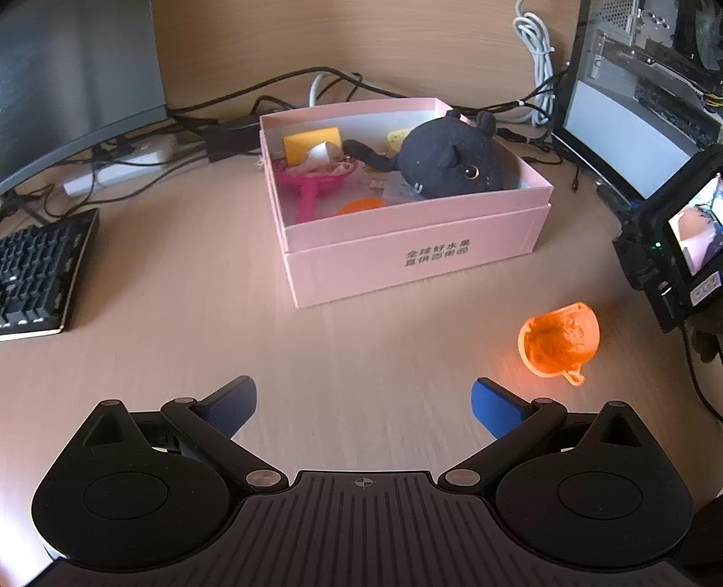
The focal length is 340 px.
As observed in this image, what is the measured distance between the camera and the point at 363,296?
0.765ft

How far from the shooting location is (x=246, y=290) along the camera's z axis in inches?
9.30

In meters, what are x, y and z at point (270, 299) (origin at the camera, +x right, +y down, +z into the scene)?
(-0.065, 0.001, 0.232)

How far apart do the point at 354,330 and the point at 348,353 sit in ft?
0.057

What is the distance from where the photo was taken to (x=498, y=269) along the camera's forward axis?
251mm

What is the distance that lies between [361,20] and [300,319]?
0.384 metres

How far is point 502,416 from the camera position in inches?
4.10

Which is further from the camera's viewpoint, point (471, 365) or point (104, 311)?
point (104, 311)

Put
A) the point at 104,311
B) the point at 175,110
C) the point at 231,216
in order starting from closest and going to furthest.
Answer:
1. the point at 104,311
2. the point at 231,216
3. the point at 175,110

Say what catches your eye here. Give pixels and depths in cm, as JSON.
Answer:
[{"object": "desk", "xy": [181, 289], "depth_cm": 23.6}, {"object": "pink box", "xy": [407, 253], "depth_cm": 21.5}]

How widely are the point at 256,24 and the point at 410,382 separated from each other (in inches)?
17.23

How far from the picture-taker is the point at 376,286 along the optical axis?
0.765ft

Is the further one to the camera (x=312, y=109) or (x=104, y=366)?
(x=312, y=109)

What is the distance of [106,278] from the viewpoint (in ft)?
0.803

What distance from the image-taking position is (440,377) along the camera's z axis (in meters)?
0.194

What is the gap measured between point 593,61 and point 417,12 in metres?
0.264

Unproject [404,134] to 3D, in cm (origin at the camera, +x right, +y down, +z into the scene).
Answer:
(4.5, -17.9, 33.8)

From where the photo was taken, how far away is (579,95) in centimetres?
33.1
